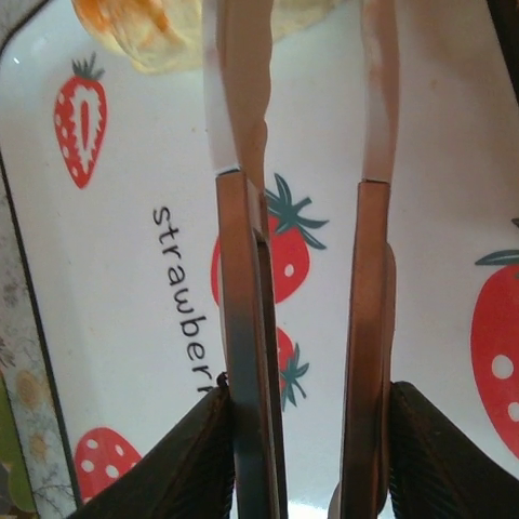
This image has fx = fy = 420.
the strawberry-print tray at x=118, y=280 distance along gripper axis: 12 centimetres
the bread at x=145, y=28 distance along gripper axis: 10 centimetres
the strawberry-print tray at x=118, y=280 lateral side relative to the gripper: left
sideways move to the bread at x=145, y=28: 6 centimetres to the left
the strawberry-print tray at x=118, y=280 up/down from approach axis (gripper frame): 4 centimetres down
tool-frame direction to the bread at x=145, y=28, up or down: up
